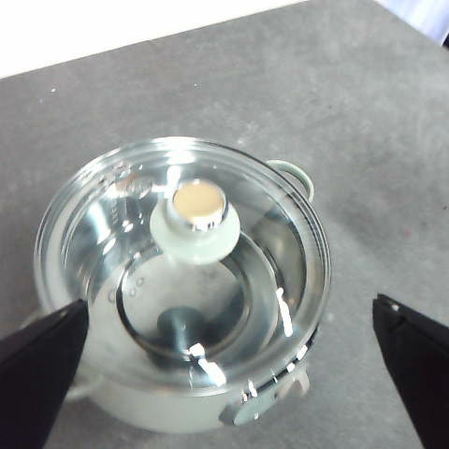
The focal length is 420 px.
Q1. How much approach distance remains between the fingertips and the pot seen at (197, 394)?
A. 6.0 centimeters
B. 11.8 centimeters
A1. B.

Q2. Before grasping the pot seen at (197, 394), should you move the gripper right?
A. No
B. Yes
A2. A.

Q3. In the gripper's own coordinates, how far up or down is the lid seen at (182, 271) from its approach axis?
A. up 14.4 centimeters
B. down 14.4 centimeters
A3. B.

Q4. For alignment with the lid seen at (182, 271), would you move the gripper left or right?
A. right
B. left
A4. B.

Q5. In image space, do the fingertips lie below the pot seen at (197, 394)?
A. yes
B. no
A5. B.

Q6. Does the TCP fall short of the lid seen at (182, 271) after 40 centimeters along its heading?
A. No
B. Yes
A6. A.

